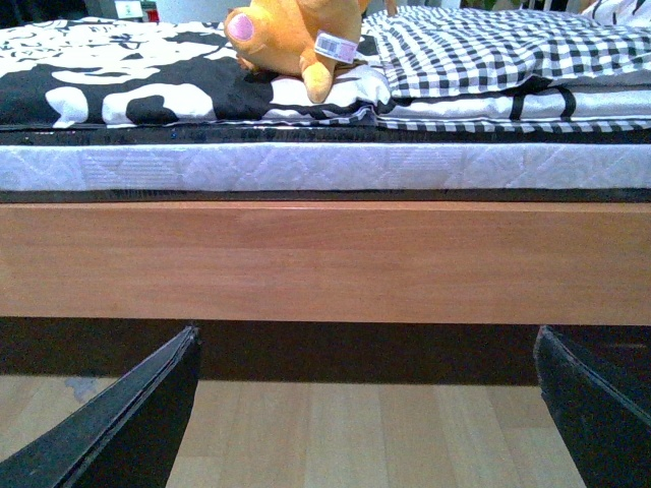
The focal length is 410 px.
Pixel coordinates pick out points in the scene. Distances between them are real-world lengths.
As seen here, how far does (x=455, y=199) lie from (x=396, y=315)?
16.2 centimetres

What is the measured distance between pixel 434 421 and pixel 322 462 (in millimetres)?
210

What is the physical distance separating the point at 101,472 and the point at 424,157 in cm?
41.9

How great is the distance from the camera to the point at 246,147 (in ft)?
1.42

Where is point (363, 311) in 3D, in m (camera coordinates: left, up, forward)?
(-0.047, -0.080, 0.512)

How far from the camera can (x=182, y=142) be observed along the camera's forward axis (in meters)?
0.43

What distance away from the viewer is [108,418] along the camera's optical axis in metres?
0.07

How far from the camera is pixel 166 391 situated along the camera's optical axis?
8.1 cm

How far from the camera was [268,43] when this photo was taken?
448mm

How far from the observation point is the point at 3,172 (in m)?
0.45

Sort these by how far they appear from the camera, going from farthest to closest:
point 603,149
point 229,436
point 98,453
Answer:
point 229,436 → point 603,149 → point 98,453

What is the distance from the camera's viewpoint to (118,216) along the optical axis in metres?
0.45

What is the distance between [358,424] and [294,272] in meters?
0.37

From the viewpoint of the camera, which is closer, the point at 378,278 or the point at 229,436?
the point at 378,278

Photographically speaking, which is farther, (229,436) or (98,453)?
(229,436)

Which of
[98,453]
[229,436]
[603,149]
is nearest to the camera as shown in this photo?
[98,453]

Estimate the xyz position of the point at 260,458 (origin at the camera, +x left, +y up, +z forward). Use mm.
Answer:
(107, -343, 659)

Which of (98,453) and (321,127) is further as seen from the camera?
(321,127)

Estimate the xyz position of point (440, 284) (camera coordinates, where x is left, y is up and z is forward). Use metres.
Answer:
(-0.139, -0.043, 0.490)

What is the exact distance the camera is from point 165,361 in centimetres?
8.4

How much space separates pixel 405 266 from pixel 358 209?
93 millimetres

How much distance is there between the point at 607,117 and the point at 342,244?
1.066 feet

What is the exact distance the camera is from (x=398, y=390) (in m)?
0.76
